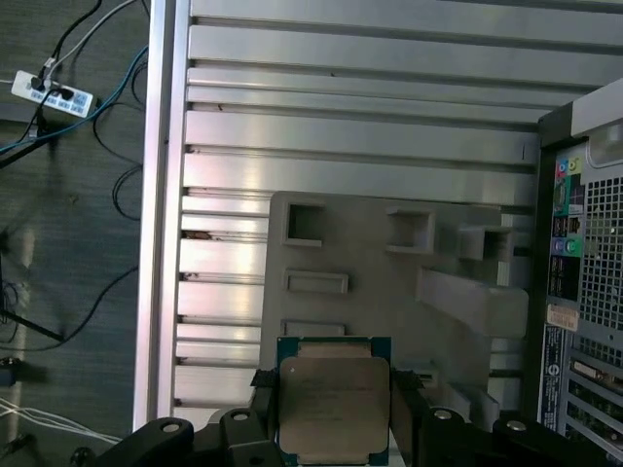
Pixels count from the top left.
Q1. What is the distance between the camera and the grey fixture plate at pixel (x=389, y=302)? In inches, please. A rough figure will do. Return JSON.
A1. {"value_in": 14}

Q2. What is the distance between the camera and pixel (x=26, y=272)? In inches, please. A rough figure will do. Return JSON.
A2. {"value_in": 46}

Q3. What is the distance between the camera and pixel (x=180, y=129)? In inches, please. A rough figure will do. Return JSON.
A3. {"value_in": 14}

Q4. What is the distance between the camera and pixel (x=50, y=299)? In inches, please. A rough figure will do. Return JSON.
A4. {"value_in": 46}

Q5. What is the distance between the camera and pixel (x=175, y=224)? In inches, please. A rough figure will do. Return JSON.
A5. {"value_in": 14}

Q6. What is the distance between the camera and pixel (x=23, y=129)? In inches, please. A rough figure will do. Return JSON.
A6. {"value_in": 44}

